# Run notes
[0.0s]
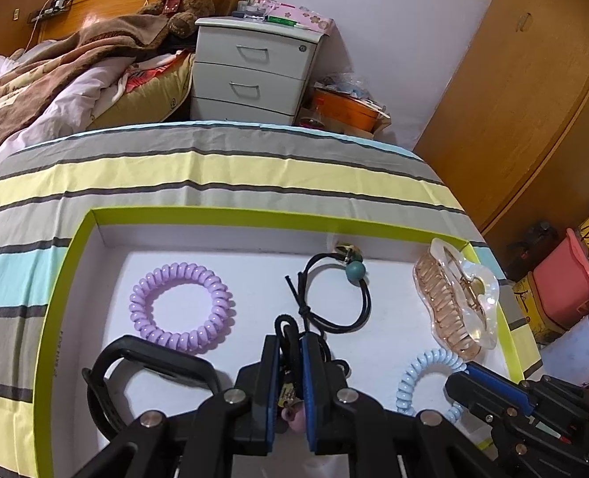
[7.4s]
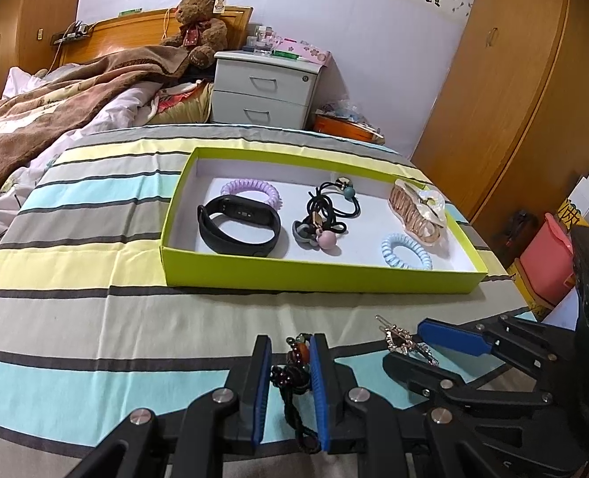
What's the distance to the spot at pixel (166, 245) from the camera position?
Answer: Approximately 15.7 cm
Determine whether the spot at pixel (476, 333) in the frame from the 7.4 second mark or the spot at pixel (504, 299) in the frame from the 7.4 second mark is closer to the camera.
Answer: The spot at pixel (476, 333) in the frame from the 7.4 second mark
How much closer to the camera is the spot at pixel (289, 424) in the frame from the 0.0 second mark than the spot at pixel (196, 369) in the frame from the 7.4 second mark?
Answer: 2.8 cm
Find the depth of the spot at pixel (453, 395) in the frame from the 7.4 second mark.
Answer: Approximately 9.7 cm
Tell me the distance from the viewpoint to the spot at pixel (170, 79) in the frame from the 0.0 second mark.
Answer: Approximately 70.8 cm
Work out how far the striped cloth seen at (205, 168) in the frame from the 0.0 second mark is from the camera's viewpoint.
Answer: Approximately 21.7 cm
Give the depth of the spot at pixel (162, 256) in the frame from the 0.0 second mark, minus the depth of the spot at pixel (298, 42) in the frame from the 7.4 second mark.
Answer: -91.3 cm
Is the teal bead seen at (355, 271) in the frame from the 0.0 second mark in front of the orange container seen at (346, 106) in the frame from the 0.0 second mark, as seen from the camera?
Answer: Yes
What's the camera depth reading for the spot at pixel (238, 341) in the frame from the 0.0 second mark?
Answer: Approximately 13.0 cm
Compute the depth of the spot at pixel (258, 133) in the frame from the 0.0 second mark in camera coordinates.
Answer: Approximately 27.6 cm
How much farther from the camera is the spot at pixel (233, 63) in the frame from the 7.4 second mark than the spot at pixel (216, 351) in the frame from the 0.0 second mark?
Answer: 74.4 cm
